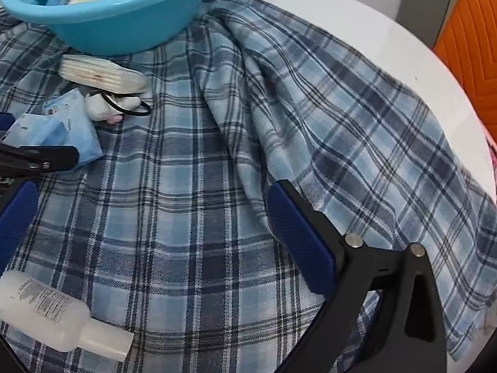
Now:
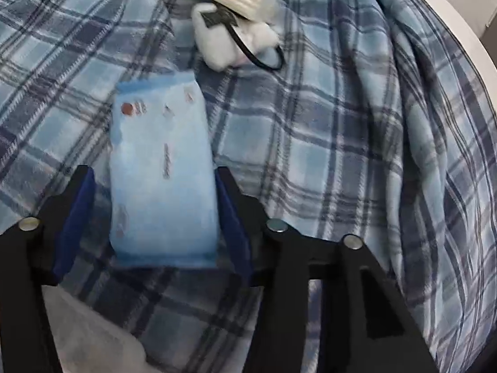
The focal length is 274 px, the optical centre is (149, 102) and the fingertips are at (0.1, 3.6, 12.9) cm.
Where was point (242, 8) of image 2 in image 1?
[110, 87]
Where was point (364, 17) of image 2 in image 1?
[216, 57]
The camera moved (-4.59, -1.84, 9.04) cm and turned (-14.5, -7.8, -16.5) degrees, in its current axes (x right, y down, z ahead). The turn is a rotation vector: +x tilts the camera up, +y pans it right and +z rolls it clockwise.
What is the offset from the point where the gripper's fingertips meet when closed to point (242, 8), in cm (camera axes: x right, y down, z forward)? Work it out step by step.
Same point in image 1: (110, 87)
Lens distortion: too large to triangulate
Depth ≈ 14.6 cm
Right of the camera ≈ 5.4 cm
Down from the camera ≈ -5.4 cm
Offset = (right, down, depth) - fingertips = (5.4, -5.4, 14.6) - (0.1, 3.6, 12.9) = (5.3, -9.0, 1.7) cm
Would closing now pinch that exact spot? no
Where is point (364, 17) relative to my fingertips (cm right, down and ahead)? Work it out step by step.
Same point in image 1: (216, 57)
Lens distortion: too large to triangulate
Depth ≈ 16.0 cm
Right of the camera ≈ 17.2 cm
Down from the camera ≈ -6.8 cm
Offset = (right, down, depth) - fingertips = (17.2, -6.8, 16.0) - (0.1, 3.6, 12.9) = (17.1, -10.4, 3.1) cm
Would closing now pinch that exact spot? no
